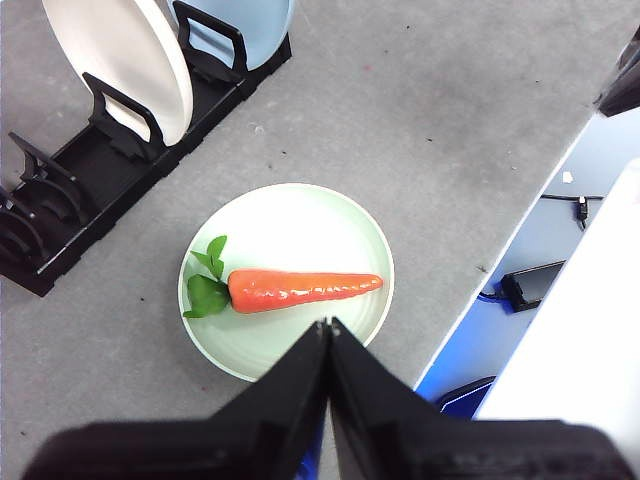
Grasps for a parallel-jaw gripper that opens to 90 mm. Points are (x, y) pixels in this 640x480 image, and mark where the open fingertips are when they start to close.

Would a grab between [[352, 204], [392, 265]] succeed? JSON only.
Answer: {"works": false, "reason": "too_narrow"}

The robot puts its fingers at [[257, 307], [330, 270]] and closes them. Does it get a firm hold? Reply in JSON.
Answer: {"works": false, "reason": "too_narrow"}

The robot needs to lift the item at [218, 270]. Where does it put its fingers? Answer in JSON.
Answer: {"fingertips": [[278, 255], [311, 323]]}

